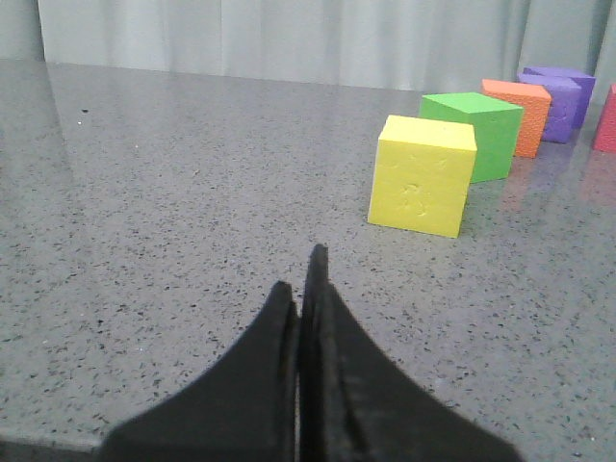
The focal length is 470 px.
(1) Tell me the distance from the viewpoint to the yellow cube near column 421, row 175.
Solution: 0.299 metres
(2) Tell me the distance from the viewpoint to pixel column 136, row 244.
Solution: 0.284 metres
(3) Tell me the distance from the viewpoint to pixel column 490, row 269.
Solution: 0.280 metres
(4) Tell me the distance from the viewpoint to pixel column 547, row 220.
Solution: 0.341 metres
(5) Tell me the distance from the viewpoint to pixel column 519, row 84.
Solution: 0.482 metres
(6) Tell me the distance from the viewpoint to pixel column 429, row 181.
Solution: 0.300 metres
